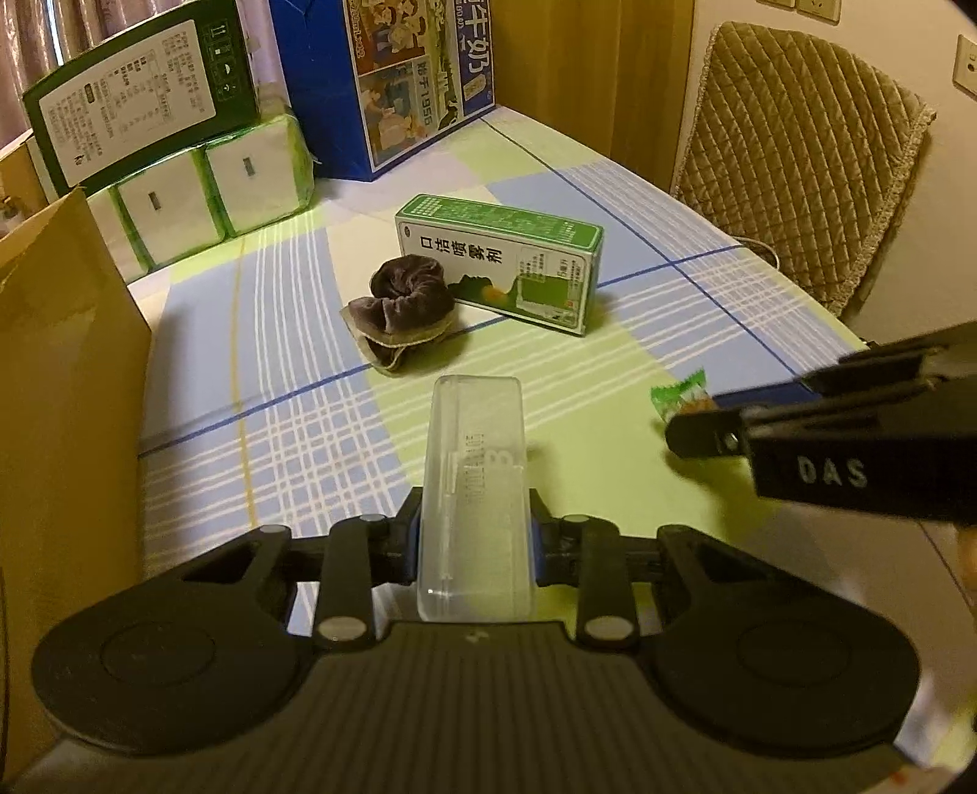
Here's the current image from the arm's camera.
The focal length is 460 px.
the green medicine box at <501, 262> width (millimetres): 62
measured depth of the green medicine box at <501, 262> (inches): 9.4
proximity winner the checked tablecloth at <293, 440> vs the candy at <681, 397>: candy
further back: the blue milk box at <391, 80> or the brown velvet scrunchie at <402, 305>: blue milk box
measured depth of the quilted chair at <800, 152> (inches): 20.3
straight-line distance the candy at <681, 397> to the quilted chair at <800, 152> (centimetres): 66.1
